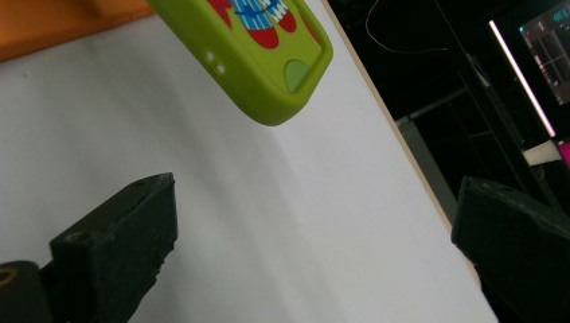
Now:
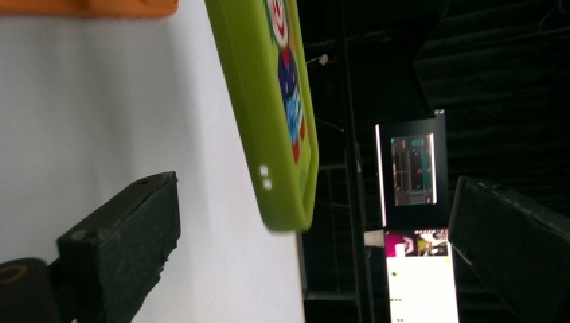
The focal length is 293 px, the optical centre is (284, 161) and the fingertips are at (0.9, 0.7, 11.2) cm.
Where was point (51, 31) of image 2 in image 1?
[89, 46]
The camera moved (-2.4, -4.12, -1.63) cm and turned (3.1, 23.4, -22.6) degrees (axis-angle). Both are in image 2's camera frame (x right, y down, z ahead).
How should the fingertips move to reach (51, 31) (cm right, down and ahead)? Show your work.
Same point in image 1: (89, 46)
Lens distortion: small
Corrected for the turn = (89, 46) rotated by (-3.1, -23.4, 22.6) degrees = (-49, -102)
Shift in y = -102 − 31 = -133 px
Pixels from centre = -102 − 161 = -263 px
Depth = (focal length × move down − pixels from centre × move ahead) / shift = (293 × (-4.12) − (-263) × (-1.63)) / (-133) = (-1207.16 − 428.69) / (-133) = -1635.85 / (-133) = 12.3 cm
Right of the camera = (x − centre x) × depth / focal length = (51 − 284) × 12.3 / 293 = -9.8 cm
Down from the camera = (y − centre y) × depth / focal length = (31 − 161) × 12.3 / 293 = -5.5 cm
From the fingertips = (right, down, depth) − fingertips = (-9.8, -5.5, 12.3) − (0.9, 0.7, 11.2) = (-10.7, -6.2, 1.1) cm
Is that point where the fingertips would close? no
